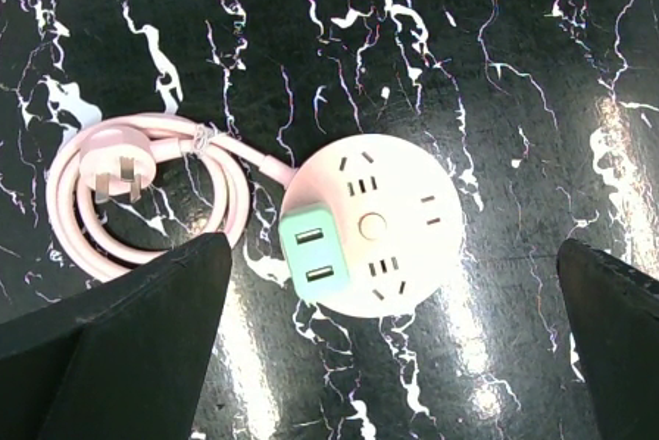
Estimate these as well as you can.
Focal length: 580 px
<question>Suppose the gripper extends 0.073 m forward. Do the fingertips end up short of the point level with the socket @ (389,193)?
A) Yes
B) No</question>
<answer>A</answer>
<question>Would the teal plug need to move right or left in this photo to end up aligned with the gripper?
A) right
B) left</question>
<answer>A</answer>
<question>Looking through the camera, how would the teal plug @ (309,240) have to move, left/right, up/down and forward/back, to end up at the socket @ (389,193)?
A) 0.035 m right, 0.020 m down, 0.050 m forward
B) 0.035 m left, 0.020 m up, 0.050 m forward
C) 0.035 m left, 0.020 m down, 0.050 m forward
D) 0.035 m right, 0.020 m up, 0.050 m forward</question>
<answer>D</answer>
